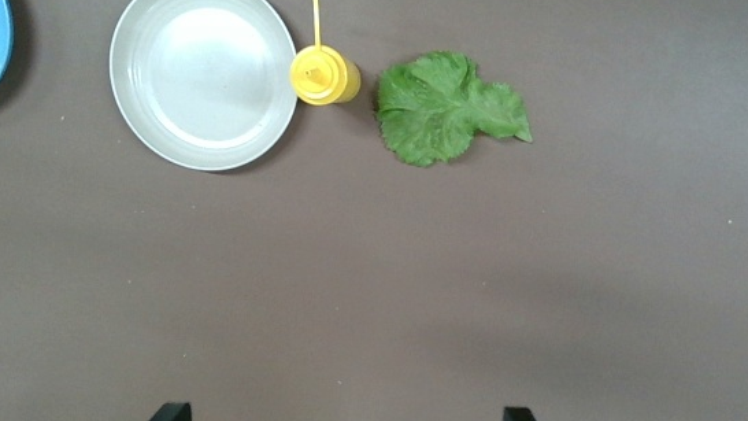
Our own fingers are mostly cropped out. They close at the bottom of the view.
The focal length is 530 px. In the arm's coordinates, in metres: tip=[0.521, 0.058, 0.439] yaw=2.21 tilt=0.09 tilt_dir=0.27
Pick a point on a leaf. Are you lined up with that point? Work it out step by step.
Leaf: pixel (433, 100)
Spot straight below the gripper: (386, 201)
Error right in the picture ~ 0.051 m
Error up in the picture ~ 0.109 m
Picture right, in the arm's axes = (cos(yaw), sin(yaw)) = (cos(2.21), sin(2.21)) = (-0.597, 0.803)
Picture up, in the arm's axes = (-sin(yaw), cos(yaw)) = (-0.803, -0.597)
Move = error right * picture right + error up * picture up = 0.051 * (-0.597, 0.803) + 0.109 * (-0.803, -0.597) = (-0.118, -0.024) m
Goal = tip + move = (0.521, 0.058) + (-0.118, -0.024) = (0.403, 0.034) m
Distance to move = sqrt((-0.118)**2 + (-0.024)**2) = 0.120 m
Lined up (within 0.02 m)? 0.120 >= 0.02, so no
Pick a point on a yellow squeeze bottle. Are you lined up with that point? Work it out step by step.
Yellow squeeze bottle: pixel (323, 78)
Spot straight below the gripper: (386, 201)
Error right in the picture ~ -0.045 m
Error up in the picture ~ 0.122 m
Picture right, in the arm's axes = (cos(yaw), sin(yaw)) = (cos(2.21), sin(2.21)) = (-0.597, 0.803)
Picture up, in the arm's axes = (-sin(yaw), cos(yaw)) = (-0.803, -0.597)
Move = error right * picture right + error up * picture up = -0.045 * (-0.597, 0.803) + 0.122 * (-0.803, -0.597) = (-0.071, -0.109) m
Goal = tip + move = (0.521, 0.058) + (-0.071, -0.109) = (0.450, -0.051) m
Distance to move = sqrt((-0.071)**2 + (-0.109)**2) = 0.130 m
Lined up (within 0.02 m)? 0.130 >= 0.02, so no
